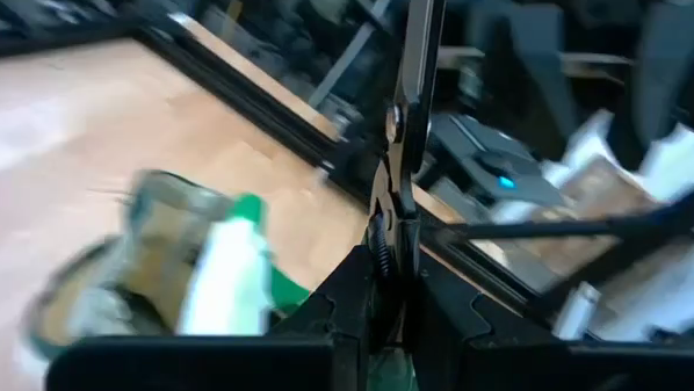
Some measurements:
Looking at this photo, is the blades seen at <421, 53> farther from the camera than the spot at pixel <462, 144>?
no
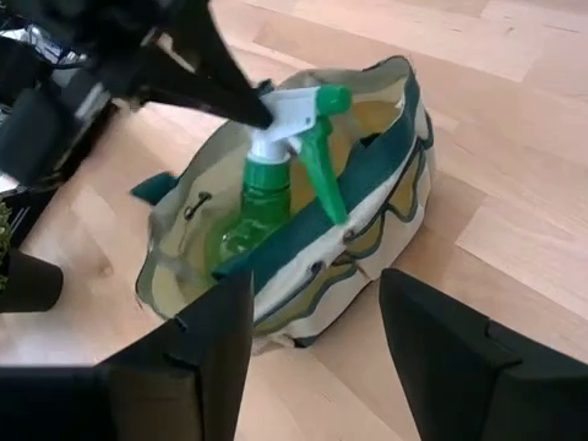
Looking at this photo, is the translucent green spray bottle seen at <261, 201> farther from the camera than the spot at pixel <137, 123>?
no
